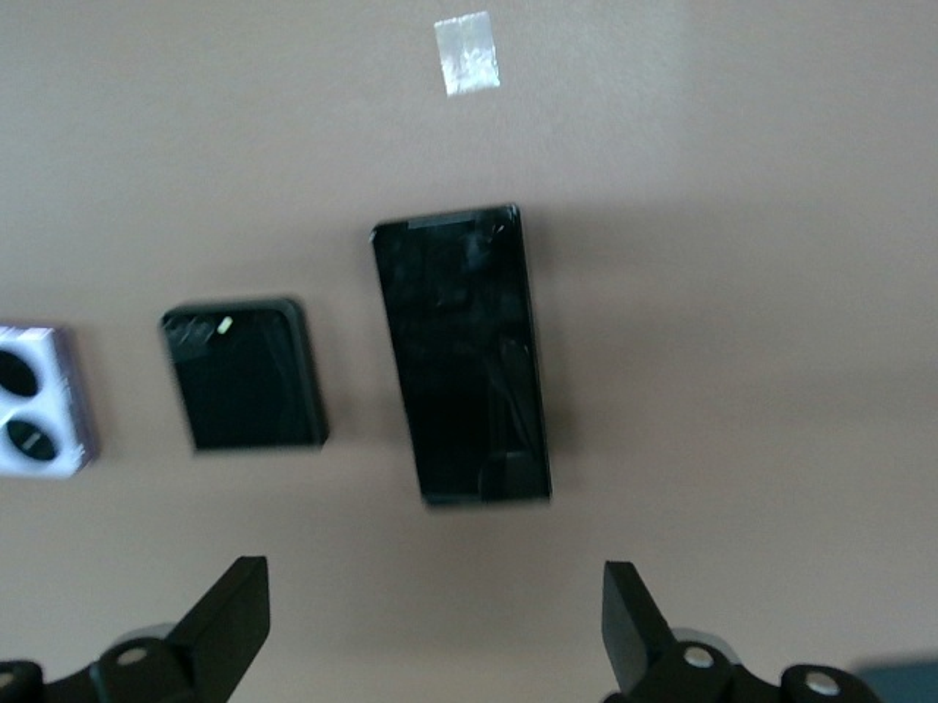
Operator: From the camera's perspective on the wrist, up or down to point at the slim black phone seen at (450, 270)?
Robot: up
